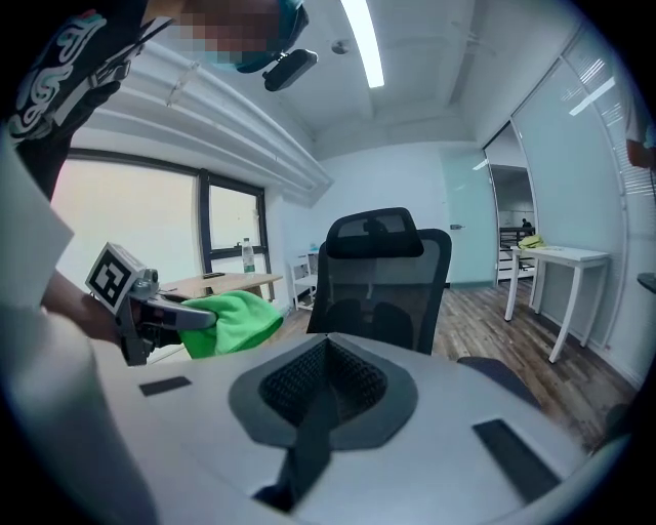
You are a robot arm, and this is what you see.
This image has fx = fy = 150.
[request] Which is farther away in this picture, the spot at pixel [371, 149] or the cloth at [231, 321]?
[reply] spot at pixel [371, 149]
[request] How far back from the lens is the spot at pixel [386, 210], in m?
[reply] 0.538
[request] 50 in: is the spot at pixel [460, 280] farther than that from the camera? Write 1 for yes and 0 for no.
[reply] 1
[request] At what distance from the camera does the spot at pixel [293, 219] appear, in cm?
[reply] 249.7
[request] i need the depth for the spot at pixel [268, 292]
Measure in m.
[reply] 2.344
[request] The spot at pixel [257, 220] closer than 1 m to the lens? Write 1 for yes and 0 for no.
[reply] 0
